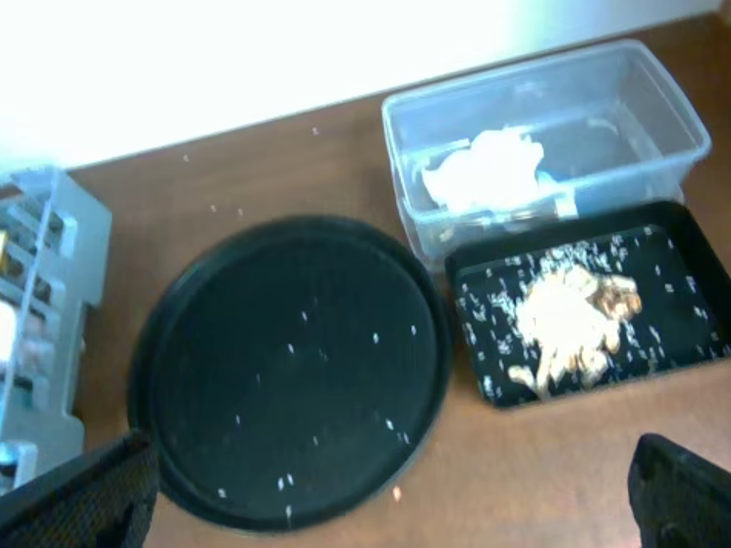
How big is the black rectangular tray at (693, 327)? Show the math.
Physical size ≈ 27.2 cm
Edges: (464, 333), (724, 270)
Size in pixels = √((724 − 464)² + (333 − 270)²) = 268 px
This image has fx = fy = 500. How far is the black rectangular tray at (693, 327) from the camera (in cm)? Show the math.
Distance = focal length × physical size / size in pixels = 500 × 27.2 / 268 = 50.7 cm
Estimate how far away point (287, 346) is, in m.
0.57
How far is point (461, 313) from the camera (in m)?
0.55
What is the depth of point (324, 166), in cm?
69.8
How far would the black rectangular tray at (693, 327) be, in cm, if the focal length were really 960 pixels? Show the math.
Distance = focal length × physical size / size in pixels = 960 × 27.2 / 268 = 97.4 cm
